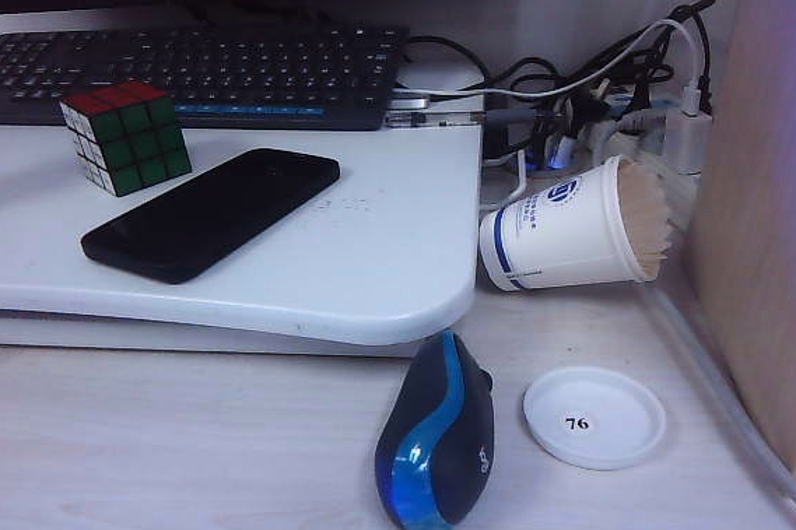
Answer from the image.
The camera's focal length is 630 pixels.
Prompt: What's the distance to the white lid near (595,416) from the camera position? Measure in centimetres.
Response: 32.7cm

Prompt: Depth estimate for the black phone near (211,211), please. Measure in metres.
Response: 0.393m

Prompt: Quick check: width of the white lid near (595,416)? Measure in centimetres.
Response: 7.1cm

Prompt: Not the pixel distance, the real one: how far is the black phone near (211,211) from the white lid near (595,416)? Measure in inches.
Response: 10.0in

